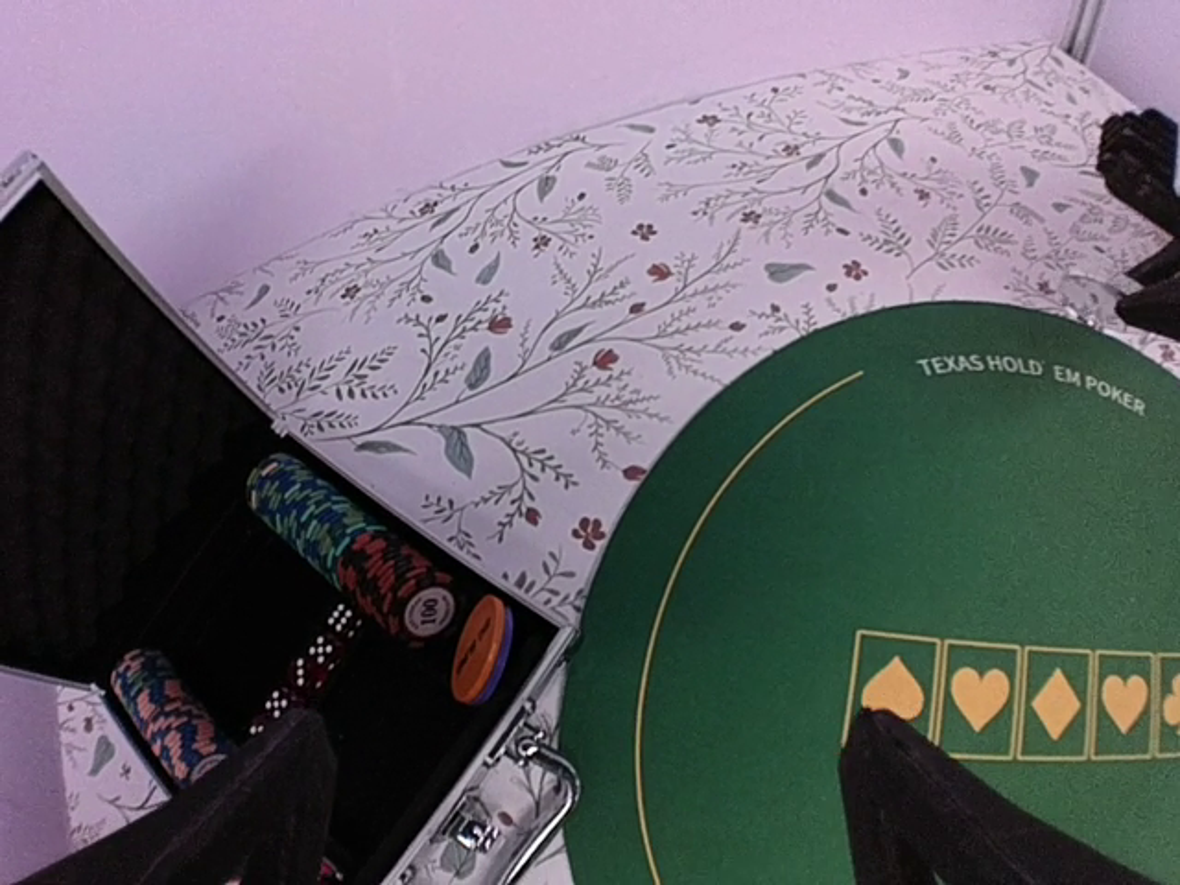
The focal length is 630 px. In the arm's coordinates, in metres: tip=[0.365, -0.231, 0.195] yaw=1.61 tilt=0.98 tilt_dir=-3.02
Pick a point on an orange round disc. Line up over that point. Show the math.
Orange round disc: pixel (485, 627)
Where the gripper would land: (640, 760)
Gap right in the image ≈ -0.062 m
Gap up in the image ≈ 0.055 m
Image right, in the arm's axes = (cos(yaw), sin(yaw)) = (cos(1.61), sin(1.61)) = (-0.039, 0.999)
Image up, in the arm's axes = (-sin(yaw), cos(yaw)) = (-0.999, -0.039)
Move = gap right × image right + gap up × image up = -0.062 × (-0.039, 0.999) + 0.055 × (-0.999, -0.039) = (-0.053, -0.064) m
New position = tip + move = (0.365, -0.231) + (-0.053, -0.064) = (0.312, -0.295) m
Length of the move = √((-0.053)² + (-0.064)²) = 0.083 m
Already lined up (within 0.02 m)? 0.083 ≥ 0.02, so no
